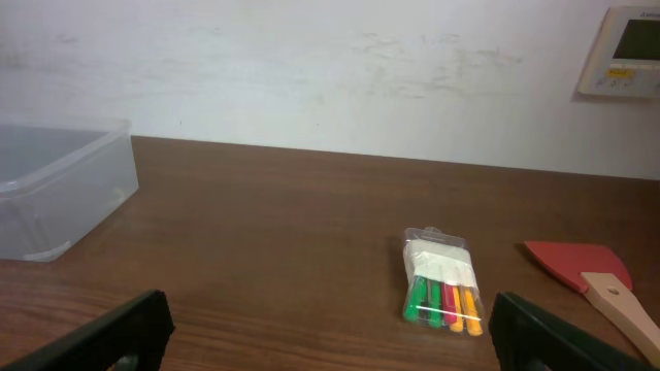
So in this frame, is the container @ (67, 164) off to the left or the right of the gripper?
left
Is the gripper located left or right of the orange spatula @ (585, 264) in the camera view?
left
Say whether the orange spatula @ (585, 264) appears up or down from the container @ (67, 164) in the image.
down
